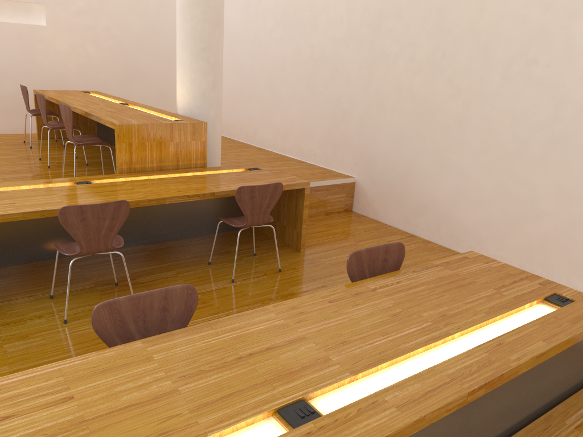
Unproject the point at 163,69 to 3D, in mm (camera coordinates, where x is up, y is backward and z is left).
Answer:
(2235, -7579, 1927)

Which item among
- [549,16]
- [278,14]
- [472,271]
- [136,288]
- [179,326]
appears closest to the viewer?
[179,326]

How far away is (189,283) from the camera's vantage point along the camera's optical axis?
351cm

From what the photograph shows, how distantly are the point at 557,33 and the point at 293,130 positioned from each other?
3.24 meters

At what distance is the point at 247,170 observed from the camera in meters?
4.40

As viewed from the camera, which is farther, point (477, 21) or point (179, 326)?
point (477, 21)

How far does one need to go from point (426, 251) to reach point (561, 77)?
171cm

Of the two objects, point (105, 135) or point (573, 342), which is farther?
point (105, 135)

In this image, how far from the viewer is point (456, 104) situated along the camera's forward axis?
4313mm

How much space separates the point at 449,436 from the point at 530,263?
2.80 metres

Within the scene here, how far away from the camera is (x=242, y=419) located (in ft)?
4.38

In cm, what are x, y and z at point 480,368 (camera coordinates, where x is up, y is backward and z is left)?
(-49, -164, -61)

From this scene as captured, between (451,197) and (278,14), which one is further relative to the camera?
(278,14)

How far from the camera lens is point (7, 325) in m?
2.84

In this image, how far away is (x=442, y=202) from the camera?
456 centimetres

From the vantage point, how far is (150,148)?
401cm

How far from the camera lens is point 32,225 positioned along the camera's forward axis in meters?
3.60

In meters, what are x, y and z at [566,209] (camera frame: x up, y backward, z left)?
(0.06, -3.68, -2.00)

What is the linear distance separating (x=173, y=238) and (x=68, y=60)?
3.94m

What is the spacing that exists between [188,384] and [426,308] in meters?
1.02

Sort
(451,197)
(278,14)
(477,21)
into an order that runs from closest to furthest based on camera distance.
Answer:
(477,21)
(451,197)
(278,14)

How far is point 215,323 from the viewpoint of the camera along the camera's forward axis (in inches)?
71.1

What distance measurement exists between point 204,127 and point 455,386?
3232 mm
